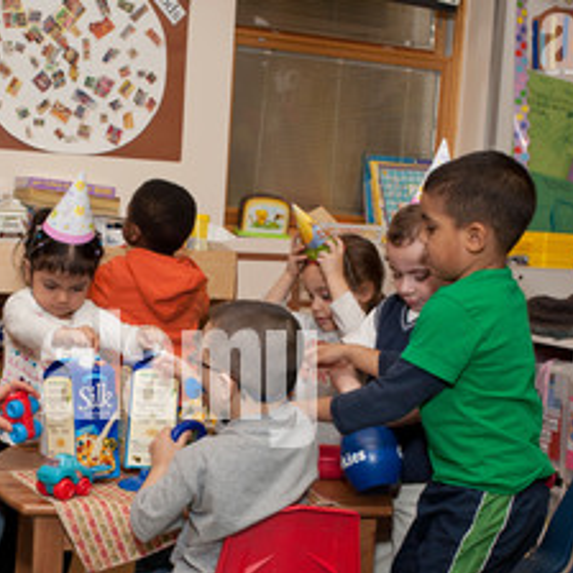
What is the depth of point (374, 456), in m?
2.223
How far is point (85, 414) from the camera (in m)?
2.213
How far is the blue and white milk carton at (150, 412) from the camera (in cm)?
225.2
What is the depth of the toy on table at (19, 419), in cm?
241.1
